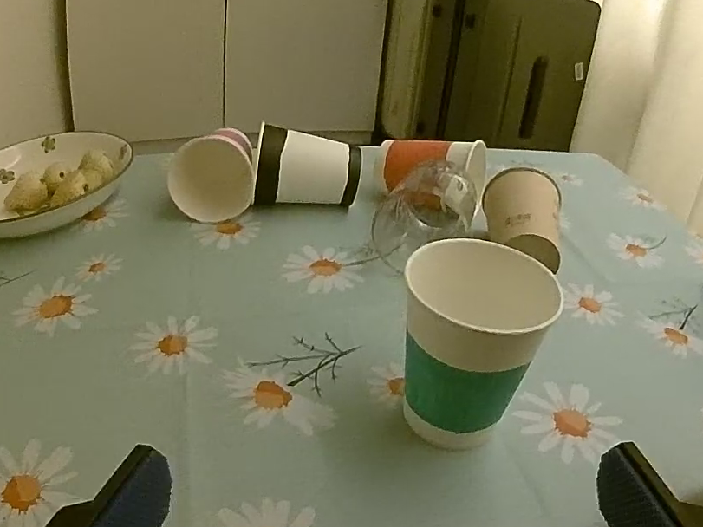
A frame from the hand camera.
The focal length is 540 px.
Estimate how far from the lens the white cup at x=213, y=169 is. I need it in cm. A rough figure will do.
42 cm

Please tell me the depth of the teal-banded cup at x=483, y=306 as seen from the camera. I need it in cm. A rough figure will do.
27 cm

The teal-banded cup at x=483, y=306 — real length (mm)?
105 mm

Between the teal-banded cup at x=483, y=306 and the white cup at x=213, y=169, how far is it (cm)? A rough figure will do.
27 cm

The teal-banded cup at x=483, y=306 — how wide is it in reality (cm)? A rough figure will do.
6 cm

